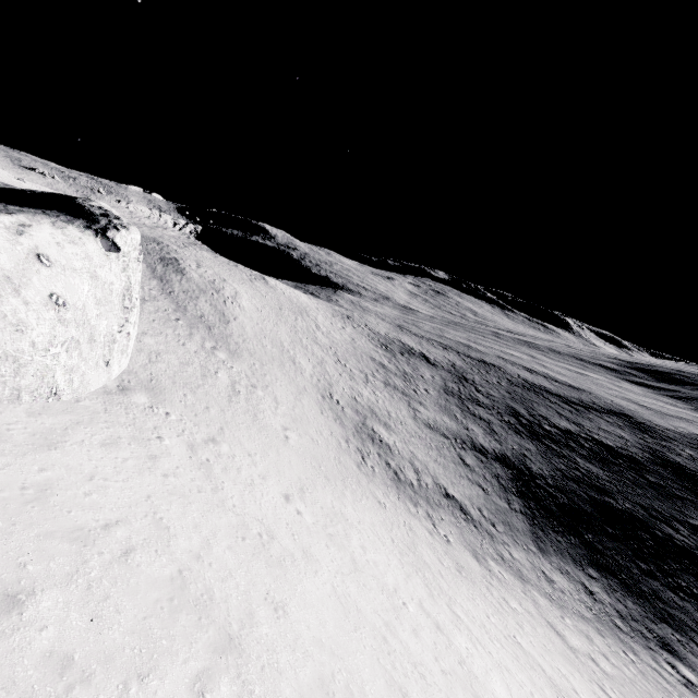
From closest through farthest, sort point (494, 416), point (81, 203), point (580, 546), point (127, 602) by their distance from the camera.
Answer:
point (127, 602) < point (81, 203) < point (580, 546) < point (494, 416)

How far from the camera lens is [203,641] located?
758cm

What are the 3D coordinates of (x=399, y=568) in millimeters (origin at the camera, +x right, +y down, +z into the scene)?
(2809, 12171, 19328)

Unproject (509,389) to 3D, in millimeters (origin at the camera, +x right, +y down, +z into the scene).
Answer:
(31891, 8108, 69188)

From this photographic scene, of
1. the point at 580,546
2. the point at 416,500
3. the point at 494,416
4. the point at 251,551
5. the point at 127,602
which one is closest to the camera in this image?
the point at 127,602

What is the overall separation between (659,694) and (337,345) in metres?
44.5

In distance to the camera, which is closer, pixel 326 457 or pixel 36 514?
pixel 36 514

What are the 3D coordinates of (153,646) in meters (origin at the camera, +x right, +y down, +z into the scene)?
(-3.83, 5.81, 6.82)

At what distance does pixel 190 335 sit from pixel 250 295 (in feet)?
61.2

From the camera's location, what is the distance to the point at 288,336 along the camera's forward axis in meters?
44.0

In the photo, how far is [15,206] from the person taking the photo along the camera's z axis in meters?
14.3

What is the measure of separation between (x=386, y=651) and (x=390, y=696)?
194cm

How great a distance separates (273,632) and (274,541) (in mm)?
4614

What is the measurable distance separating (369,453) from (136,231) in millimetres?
25167

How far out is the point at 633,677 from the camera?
70.0ft

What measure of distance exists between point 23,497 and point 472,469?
39837mm

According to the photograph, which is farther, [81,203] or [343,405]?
[343,405]

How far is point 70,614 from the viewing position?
645 centimetres

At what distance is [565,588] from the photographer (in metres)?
28.5

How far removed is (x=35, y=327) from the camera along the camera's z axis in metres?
11.9

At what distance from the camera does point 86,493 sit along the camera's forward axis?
9.66 metres

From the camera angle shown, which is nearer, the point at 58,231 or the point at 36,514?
the point at 36,514

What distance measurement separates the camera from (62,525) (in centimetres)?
823
